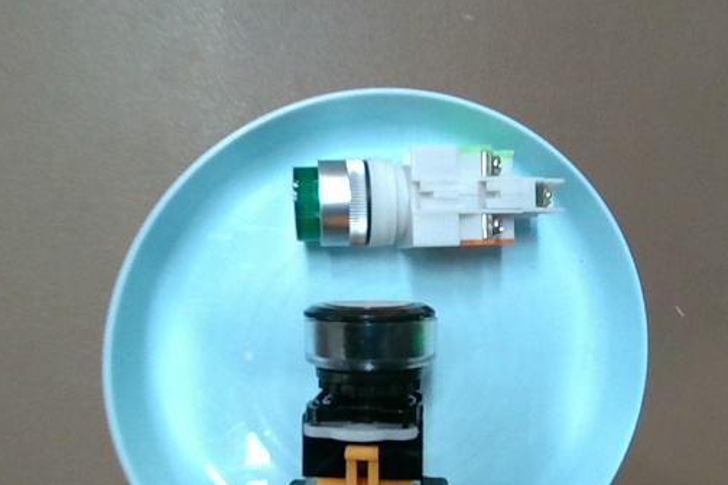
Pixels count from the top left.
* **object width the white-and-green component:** 3 centimeters
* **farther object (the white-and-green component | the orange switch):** the white-and-green component
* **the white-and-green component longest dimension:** 8 centimeters
